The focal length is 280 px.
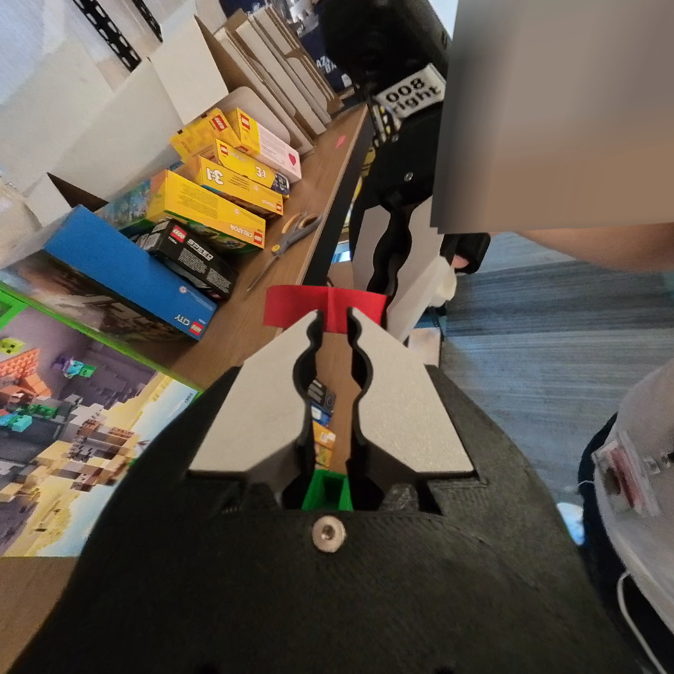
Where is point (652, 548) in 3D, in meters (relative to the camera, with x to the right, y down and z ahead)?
(0.313, 0.210, 0.281)

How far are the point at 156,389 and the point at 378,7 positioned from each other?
349mm

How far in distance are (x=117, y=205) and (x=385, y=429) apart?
620 millimetres

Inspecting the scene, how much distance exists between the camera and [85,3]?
2.347 feet

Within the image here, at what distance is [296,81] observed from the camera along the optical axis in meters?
0.641

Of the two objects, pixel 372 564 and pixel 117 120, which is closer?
pixel 372 564

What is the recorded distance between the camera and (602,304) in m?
1.341

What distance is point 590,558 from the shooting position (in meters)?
0.462

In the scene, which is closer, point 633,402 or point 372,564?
point 372,564

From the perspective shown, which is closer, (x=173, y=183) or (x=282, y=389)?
(x=282, y=389)

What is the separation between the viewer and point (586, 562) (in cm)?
47.2

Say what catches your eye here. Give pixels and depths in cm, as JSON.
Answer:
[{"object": "blue box", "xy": [127, 270], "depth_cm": 39.4}, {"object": "green-edged big box", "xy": [73, 419], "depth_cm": 26.0}, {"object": "tape", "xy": [334, 310], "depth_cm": 16.1}]

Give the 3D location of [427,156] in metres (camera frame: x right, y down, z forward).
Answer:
(0.056, -0.112, 0.176)

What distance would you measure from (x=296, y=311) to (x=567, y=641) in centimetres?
14.8

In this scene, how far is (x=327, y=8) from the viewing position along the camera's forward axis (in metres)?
0.128

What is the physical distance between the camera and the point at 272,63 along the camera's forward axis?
54.8 cm

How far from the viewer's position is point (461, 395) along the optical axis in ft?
0.274

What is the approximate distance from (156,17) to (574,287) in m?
1.995
